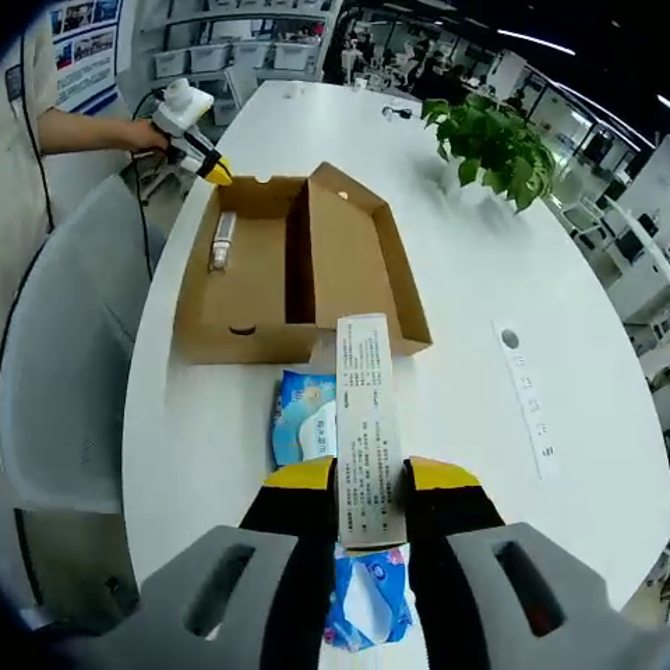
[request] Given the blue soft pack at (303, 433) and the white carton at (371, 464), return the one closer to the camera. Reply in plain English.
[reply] The white carton, I think.
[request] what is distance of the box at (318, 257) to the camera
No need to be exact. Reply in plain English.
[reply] Approximately 35 cm.
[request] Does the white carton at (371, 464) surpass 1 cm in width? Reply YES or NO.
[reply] YES
